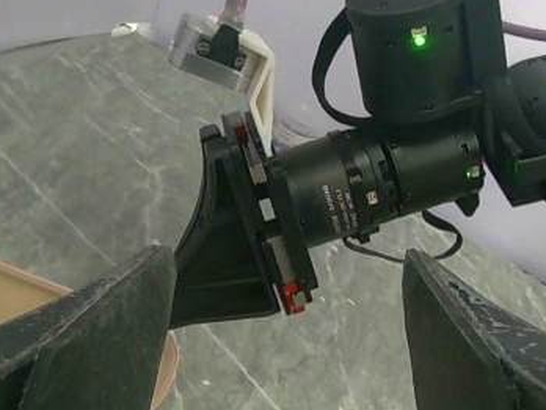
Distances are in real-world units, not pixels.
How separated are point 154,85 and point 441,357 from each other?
0.700 metres

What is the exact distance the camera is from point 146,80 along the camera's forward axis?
75.3 cm

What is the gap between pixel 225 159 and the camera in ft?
0.982

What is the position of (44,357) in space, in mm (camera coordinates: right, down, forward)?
(-30, 20, 84)

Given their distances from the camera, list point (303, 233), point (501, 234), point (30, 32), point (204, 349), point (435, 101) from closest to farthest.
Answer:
point (435, 101)
point (303, 233)
point (204, 349)
point (30, 32)
point (501, 234)

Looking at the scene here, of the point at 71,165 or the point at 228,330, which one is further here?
the point at 71,165

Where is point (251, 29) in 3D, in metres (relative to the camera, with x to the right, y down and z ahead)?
(-0.029, -0.243, 0.847)

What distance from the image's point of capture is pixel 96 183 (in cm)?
56.3

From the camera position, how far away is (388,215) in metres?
0.325

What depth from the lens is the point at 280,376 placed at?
1.554 feet

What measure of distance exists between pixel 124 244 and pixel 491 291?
0.428 meters

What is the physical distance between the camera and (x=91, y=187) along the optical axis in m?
0.554

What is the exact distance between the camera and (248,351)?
48.0 cm

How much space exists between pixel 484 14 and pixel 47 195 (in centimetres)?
38.6

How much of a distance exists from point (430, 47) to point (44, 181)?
1.232 ft

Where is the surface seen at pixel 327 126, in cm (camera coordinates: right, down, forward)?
(7.7, -11.1, 86.5)

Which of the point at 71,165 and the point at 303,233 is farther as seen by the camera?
the point at 71,165

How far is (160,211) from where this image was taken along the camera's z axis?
570mm

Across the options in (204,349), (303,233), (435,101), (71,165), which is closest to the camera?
(435,101)

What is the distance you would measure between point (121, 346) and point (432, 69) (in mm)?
218

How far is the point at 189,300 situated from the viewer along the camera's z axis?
33.0 cm

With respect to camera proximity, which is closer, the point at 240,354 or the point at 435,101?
the point at 435,101

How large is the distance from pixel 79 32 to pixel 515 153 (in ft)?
2.078
